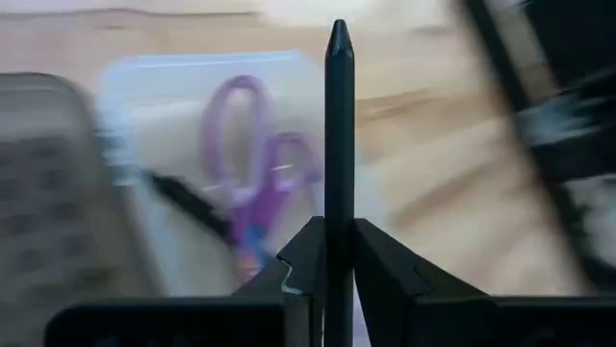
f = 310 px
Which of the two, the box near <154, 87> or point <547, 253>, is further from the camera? point <547, 253>
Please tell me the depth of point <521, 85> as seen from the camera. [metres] 0.465
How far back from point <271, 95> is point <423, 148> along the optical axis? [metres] 0.087
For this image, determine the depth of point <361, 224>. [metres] 0.099
